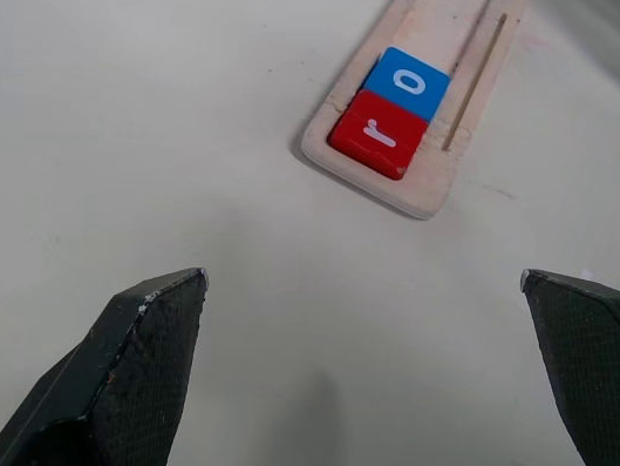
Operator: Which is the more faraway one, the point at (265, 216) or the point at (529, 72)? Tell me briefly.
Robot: The point at (529, 72), I'd say.
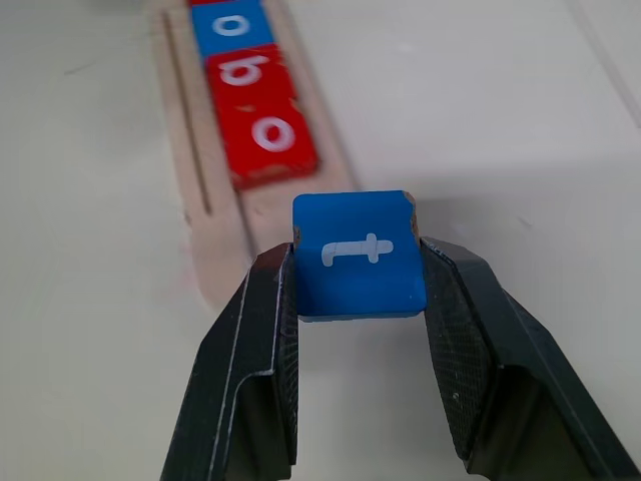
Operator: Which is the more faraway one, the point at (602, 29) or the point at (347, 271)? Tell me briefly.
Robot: The point at (602, 29), I'd say.
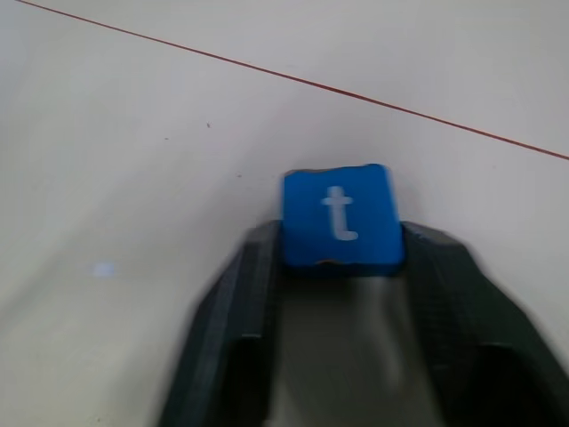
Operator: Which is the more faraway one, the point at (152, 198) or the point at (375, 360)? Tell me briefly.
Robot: The point at (152, 198), I'd say.
